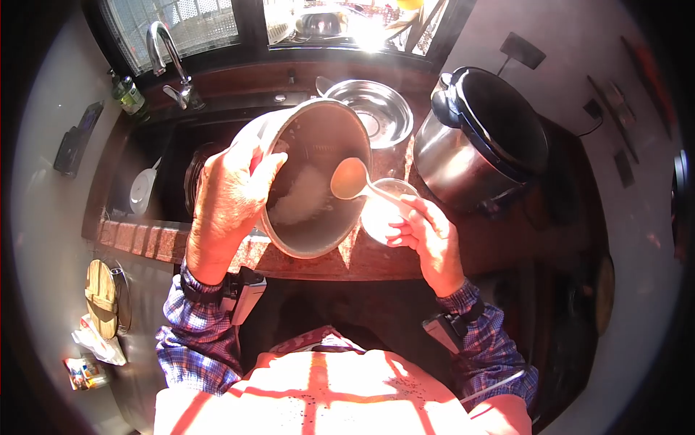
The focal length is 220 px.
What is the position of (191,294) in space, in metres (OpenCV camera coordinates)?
(-0.161, 0.087, 0.169)

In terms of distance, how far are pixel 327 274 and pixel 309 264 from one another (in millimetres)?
43

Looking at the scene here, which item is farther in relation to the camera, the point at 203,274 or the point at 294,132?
the point at 294,132

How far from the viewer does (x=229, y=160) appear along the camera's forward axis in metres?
0.172

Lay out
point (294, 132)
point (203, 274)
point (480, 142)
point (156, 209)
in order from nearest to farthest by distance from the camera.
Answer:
point (203, 274) → point (480, 142) → point (294, 132) → point (156, 209)

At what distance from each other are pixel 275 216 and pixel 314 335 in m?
0.275

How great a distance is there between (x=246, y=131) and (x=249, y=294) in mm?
226

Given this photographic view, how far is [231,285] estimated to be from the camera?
0.643ft

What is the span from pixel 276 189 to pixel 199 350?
0.327m

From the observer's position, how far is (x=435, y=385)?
0.222 metres

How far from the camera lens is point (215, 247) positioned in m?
0.169

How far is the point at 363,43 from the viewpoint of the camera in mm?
554

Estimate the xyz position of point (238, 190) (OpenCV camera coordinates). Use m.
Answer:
(-0.097, -0.015, 0.175)

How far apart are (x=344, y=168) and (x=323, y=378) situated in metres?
0.331

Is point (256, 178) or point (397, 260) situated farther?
point (397, 260)

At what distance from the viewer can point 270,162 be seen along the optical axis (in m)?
0.220

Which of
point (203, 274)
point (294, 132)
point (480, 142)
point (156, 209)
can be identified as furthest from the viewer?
point (156, 209)

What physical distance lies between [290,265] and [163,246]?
35.5cm

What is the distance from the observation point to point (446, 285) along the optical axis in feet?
0.851

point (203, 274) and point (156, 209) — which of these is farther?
point (156, 209)

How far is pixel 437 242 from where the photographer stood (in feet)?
0.901

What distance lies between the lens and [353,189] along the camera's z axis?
399mm

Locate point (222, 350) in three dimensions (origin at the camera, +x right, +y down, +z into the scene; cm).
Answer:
(-16.2, 17.8, 20.1)
